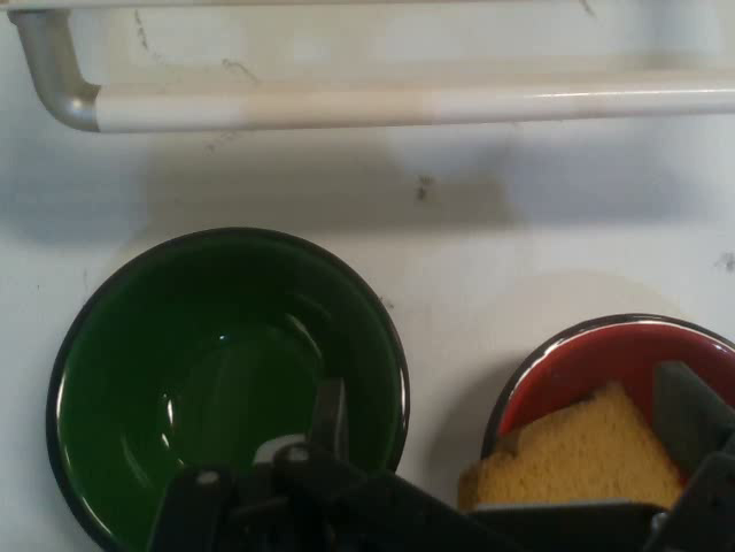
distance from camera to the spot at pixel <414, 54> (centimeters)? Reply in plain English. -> In this image, the depth of the spot at pixel <414, 54> is roughly 42.3 centimeters.
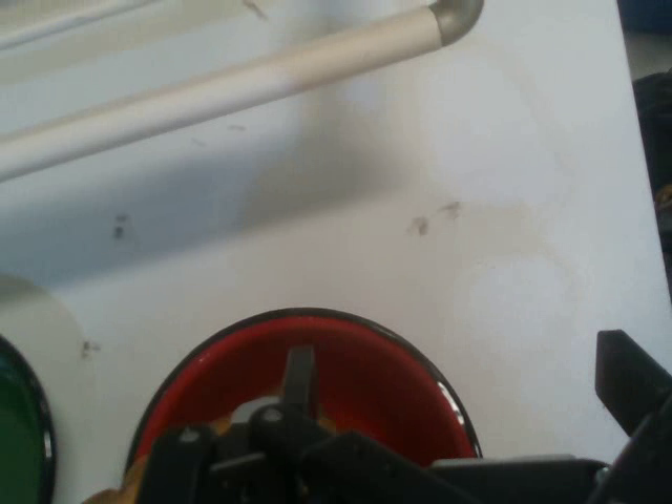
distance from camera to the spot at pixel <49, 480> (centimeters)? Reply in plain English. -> In this image, the depth of the spot at pixel <49, 480> is roughly 28.9 centimeters.
